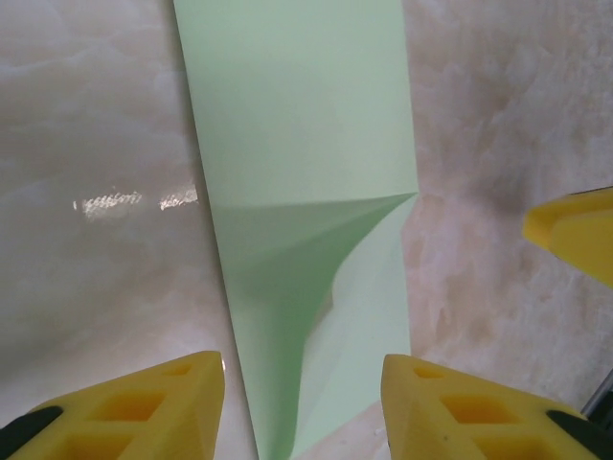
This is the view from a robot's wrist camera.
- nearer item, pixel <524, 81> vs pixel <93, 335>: pixel <93, 335>
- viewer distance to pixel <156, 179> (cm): 12
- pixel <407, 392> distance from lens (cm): 7
